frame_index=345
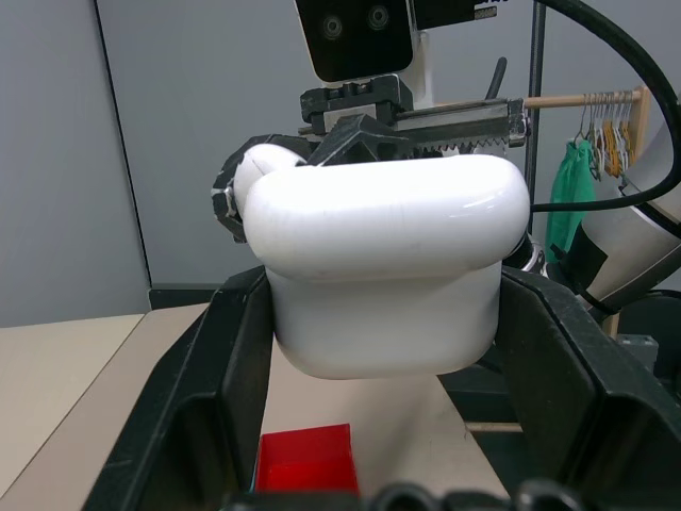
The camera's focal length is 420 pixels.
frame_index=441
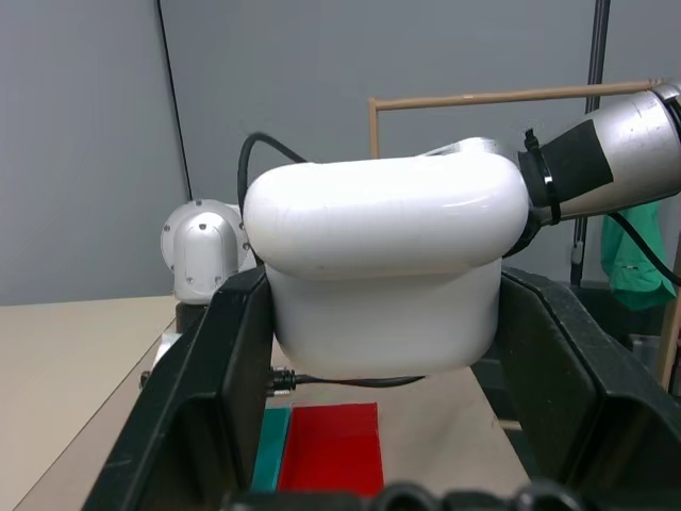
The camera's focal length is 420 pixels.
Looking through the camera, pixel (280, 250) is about 74 mm away.
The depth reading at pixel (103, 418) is 396 mm.
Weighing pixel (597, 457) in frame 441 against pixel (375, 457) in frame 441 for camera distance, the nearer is pixel (597, 457) in frame 441.
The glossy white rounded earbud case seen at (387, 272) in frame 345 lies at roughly 75 mm from the camera.
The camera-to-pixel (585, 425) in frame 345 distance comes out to 61 mm.
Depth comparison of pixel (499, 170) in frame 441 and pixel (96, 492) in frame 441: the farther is pixel (499, 170) in frame 441.
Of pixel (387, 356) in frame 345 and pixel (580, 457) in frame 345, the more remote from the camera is pixel (387, 356) in frame 345.
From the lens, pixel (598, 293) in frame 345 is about 322 mm away.
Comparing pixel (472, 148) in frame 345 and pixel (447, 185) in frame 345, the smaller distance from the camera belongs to pixel (447, 185) in frame 345.
